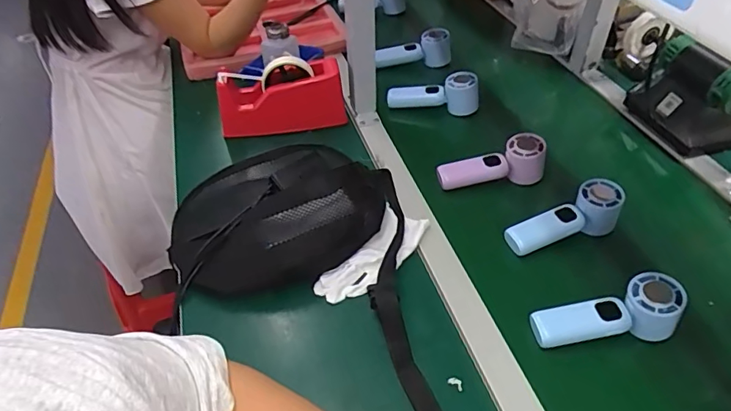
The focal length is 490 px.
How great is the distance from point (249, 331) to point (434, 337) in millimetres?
215

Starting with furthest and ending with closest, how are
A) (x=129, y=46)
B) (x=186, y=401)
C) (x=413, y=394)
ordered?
(x=129, y=46) > (x=413, y=394) > (x=186, y=401)

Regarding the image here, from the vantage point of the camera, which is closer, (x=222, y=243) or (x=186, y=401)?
(x=186, y=401)

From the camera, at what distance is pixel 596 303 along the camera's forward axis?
1.738ft

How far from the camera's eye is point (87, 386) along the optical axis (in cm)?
26.9

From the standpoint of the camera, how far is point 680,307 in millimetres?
493

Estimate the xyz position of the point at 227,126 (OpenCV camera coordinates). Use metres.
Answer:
(-0.219, -0.125, 0.778)

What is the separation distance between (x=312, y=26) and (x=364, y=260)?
2.008 ft

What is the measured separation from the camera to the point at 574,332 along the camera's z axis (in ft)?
1.703

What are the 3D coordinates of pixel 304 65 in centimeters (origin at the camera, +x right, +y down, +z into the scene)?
(-9.6, -21.9, 76.5)

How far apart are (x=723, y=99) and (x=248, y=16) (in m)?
0.875

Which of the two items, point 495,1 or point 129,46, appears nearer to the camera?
point 129,46

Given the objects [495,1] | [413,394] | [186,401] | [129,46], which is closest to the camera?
[186,401]

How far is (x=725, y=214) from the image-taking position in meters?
0.681

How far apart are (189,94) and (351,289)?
516 mm

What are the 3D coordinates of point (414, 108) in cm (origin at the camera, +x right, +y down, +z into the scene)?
(8.5, -16.7, 84.1)

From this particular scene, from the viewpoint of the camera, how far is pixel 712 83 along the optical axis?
2.227 feet

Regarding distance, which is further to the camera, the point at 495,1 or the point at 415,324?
the point at 495,1

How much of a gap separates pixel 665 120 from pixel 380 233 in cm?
49.2

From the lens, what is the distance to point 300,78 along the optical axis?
775 millimetres

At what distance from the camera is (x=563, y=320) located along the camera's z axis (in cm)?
52.4

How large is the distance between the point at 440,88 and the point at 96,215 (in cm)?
75.9

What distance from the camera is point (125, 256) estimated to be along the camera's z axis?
1.074 meters
